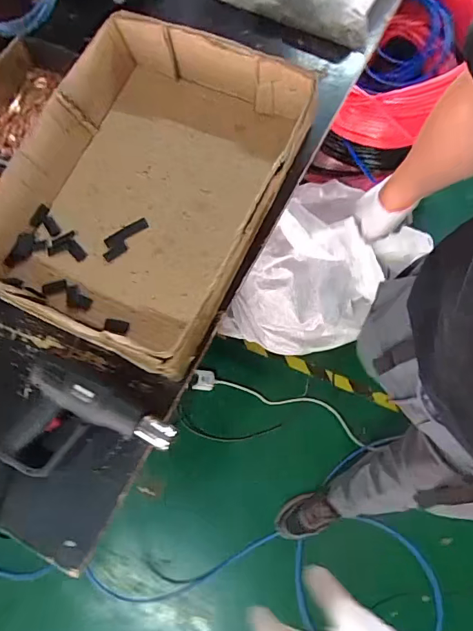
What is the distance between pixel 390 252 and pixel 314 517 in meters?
0.769

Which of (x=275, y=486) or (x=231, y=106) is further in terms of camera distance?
(x=275, y=486)

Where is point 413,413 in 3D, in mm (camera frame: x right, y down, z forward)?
(256, 142, 629)

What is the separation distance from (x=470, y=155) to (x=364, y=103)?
2.244 feet

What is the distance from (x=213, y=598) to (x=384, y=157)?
1.332m

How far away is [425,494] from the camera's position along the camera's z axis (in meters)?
0.673

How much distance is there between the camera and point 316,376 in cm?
142.5

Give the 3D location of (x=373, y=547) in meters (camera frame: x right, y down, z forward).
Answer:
(0.413, 0.697, 1.294)

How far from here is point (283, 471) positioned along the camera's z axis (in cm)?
138.7

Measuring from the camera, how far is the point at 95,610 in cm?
129.5

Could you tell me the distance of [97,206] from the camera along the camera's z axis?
0.768 meters

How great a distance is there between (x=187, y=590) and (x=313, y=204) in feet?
3.844

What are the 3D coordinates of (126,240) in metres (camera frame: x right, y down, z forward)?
(-0.184, -0.124, 0.757)

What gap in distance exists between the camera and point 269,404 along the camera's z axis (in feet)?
4.668

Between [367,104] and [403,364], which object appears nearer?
[403,364]

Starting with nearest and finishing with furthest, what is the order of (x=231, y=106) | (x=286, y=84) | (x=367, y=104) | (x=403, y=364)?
(x=403, y=364) < (x=286, y=84) < (x=231, y=106) < (x=367, y=104)

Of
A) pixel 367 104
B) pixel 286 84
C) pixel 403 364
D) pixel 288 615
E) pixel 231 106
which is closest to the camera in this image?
pixel 403 364

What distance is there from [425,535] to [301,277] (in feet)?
2.845

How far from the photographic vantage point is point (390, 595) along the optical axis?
123.4 centimetres

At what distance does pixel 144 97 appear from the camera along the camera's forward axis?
836 mm

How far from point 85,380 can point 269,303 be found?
2.161 ft

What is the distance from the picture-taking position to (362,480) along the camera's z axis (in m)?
1.080

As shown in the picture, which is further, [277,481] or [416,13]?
[277,481]
